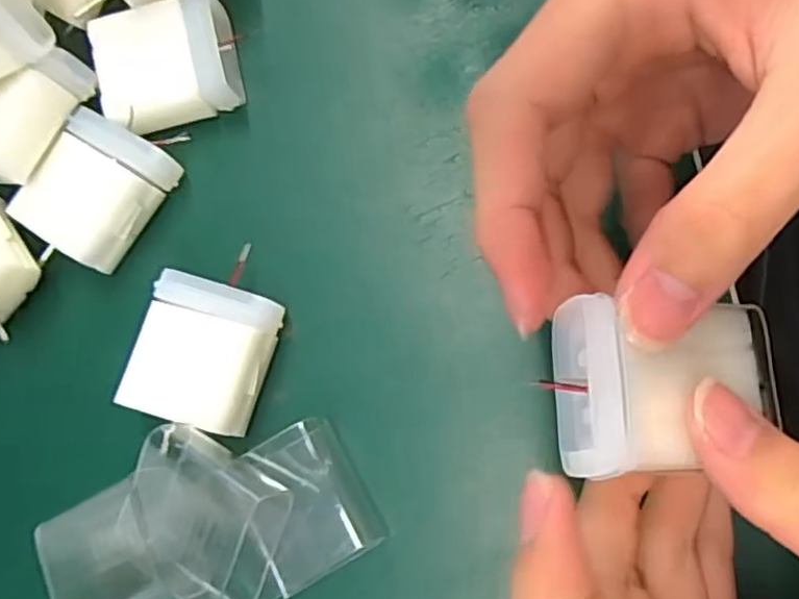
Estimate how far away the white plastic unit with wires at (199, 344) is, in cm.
22.9
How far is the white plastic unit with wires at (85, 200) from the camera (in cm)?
24.6
